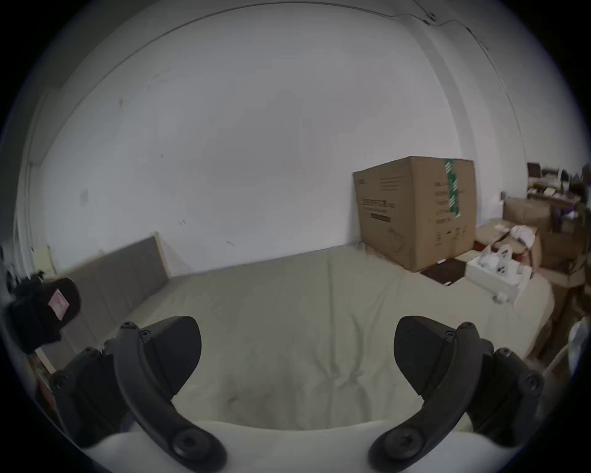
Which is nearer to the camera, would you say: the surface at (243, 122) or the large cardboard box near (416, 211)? the large cardboard box near (416, 211)
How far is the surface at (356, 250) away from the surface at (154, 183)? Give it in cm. about 154 cm
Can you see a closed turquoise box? nope
